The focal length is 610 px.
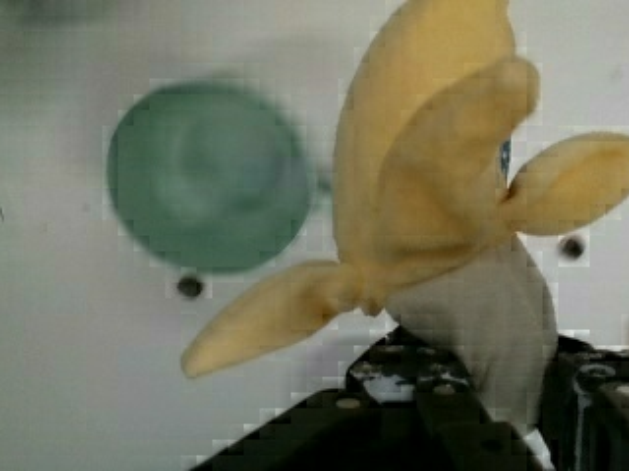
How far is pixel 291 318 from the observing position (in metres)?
0.171

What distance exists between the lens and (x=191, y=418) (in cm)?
40.8

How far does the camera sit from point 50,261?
429 mm

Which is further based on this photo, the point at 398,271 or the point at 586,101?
the point at 586,101

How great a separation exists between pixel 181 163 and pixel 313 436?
339 millimetres

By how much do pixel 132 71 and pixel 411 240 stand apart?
1.081 feet

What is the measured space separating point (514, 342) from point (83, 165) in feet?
1.174

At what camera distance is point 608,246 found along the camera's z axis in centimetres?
41.6

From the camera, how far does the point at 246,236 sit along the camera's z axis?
413 millimetres

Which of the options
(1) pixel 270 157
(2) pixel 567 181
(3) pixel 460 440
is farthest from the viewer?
(1) pixel 270 157

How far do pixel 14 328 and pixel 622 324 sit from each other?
0.414m

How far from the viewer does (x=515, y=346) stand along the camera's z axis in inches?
5.97

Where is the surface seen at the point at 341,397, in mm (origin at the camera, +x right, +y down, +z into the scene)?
(5, 29, 109)

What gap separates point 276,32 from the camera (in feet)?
1.386

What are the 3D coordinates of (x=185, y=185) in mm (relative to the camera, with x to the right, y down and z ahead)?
(-86, -34, 414)

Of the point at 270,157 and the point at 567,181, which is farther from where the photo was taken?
the point at 270,157

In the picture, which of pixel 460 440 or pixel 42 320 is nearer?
pixel 460 440

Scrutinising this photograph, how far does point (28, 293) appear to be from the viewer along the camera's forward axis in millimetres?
427

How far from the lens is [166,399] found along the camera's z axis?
0.411 m

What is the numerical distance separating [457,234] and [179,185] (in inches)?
11.43

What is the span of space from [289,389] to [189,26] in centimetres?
25.9

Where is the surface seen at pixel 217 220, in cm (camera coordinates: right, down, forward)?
(-6.5, -1.0, 41.3)

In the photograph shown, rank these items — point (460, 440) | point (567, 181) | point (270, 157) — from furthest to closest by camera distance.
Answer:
point (270, 157) > point (567, 181) > point (460, 440)
